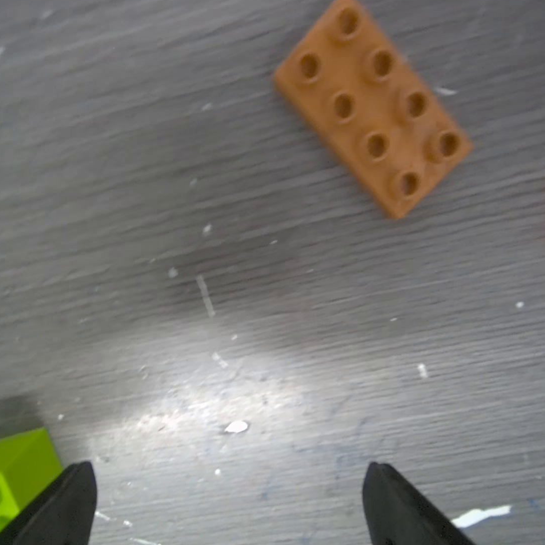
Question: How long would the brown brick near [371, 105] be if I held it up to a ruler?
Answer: 0.061 m

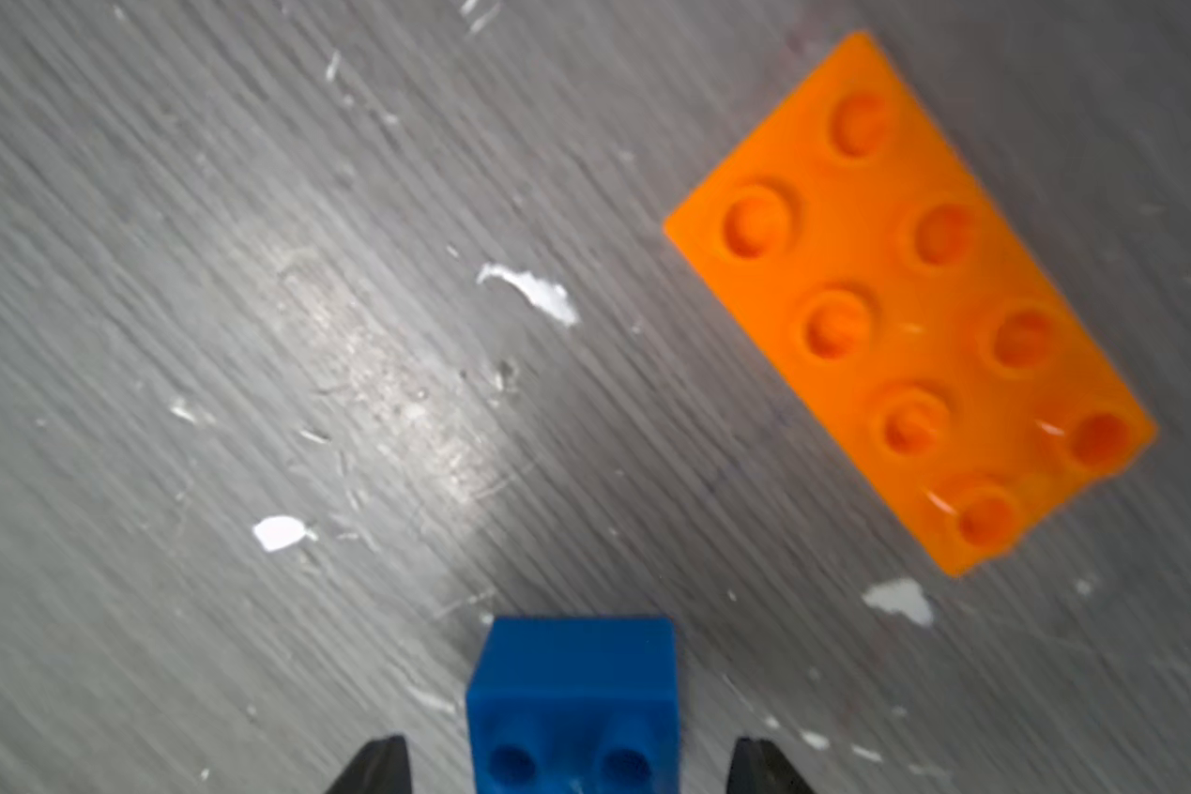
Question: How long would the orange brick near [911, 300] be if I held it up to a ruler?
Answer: 0.059 m

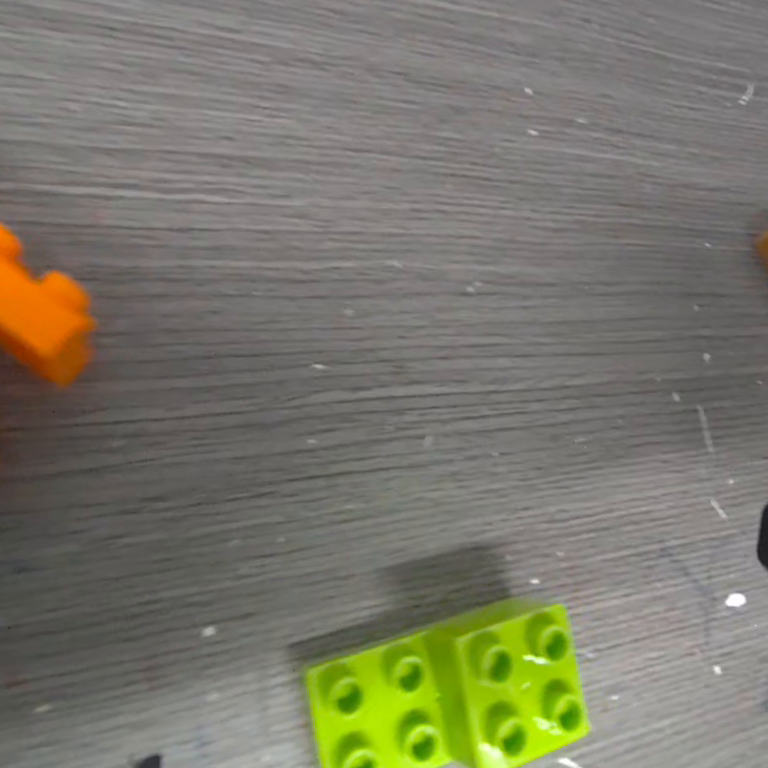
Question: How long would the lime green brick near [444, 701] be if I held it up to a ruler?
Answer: 0.066 m

